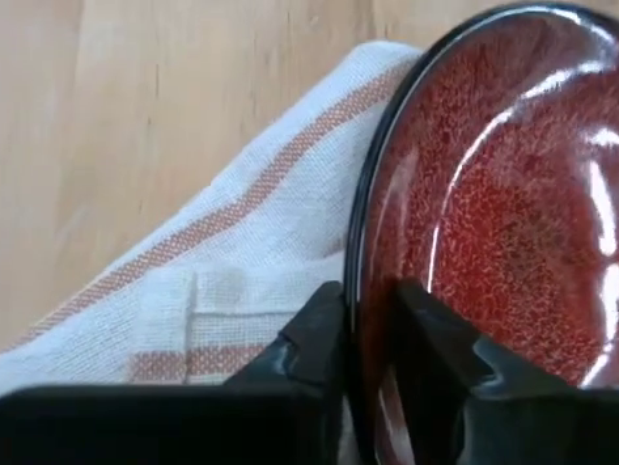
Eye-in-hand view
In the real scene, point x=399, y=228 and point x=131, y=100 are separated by 117mm, point to point.
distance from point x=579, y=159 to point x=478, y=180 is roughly 48mm
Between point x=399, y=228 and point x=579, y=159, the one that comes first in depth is point x=399, y=228.
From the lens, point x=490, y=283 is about 138mm away.
